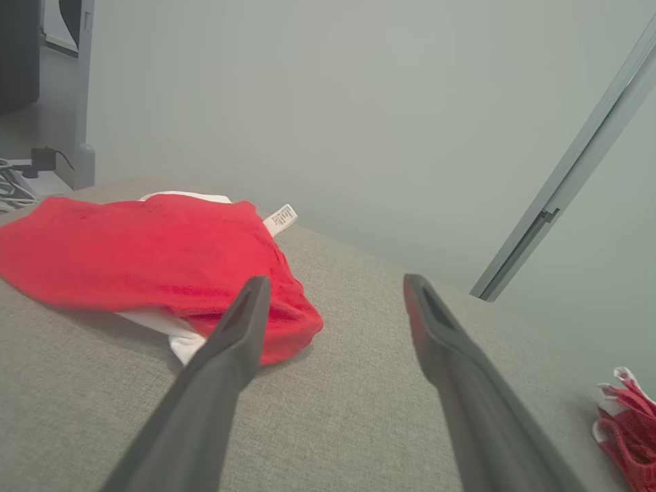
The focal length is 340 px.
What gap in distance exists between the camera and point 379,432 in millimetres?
222

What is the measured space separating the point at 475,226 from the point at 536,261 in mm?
172

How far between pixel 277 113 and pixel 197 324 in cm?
57.0

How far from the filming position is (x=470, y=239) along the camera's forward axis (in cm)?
73.0

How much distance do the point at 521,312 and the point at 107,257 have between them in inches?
33.28

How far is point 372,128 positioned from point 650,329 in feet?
2.67

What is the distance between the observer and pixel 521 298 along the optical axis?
77.4 cm

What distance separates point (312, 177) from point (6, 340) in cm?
58.9

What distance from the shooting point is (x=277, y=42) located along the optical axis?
2.076 feet

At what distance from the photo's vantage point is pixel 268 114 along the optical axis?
0.69m

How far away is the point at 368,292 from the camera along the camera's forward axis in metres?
0.37

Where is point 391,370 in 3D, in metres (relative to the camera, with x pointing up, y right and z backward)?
(-0.104, 0.053, -0.273)

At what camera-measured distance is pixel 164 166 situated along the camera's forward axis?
765 millimetres

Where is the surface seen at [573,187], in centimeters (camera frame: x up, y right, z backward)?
(12.2, 50.7, -66.4)

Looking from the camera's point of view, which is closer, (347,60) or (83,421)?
(83,421)

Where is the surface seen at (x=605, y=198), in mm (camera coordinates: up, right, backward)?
(100, 574, -658)

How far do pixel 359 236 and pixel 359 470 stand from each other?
0.59 m

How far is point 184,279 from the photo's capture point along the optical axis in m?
0.23

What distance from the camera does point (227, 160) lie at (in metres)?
0.74

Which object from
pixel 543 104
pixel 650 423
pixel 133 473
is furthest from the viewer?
pixel 543 104

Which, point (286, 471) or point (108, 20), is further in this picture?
point (108, 20)

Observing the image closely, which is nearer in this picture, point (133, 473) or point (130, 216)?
point (133, 473)

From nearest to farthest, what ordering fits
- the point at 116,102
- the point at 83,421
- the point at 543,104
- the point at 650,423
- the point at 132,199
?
the point at 83,421 < the point at 650,423 < the point at 132,199 < the point at 543,104 < the point at 116,102
